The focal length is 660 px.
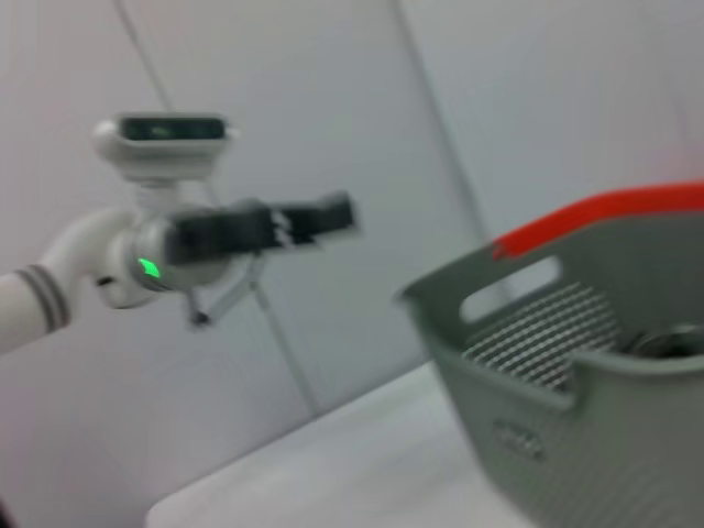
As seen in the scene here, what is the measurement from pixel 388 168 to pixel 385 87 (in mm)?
107

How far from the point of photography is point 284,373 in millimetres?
875

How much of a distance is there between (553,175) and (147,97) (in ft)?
1.62

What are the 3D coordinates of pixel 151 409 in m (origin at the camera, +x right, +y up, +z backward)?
(-0.256, -0.175, -0.828)

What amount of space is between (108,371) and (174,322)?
0.310 feet

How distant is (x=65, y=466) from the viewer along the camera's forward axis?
808mm

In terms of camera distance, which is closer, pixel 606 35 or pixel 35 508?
pixel 606 35

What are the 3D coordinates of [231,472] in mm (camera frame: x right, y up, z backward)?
(-157, -253, -830)

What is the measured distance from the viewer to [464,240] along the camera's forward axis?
93.9cm

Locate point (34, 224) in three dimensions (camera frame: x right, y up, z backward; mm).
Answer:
(-369, 49, -766)

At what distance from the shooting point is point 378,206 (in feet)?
2.95

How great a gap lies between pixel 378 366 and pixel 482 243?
9.01 inches

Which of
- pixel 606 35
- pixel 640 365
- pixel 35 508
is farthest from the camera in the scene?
pixel 35 508

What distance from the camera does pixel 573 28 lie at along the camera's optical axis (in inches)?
27.15

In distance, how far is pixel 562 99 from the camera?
743 millimetres

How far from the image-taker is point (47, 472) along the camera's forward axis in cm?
80.3

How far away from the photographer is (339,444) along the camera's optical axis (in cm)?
77.9

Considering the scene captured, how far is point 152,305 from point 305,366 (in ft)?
0.69

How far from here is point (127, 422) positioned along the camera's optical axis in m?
0.82

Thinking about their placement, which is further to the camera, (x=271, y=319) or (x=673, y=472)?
(x=271, y=319)

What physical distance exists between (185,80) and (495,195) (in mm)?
436

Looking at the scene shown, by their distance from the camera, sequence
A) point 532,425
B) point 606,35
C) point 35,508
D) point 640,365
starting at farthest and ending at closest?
point 35,508, point 606,35, point 532,425, point 640,365

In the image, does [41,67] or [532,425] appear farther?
[41,67]
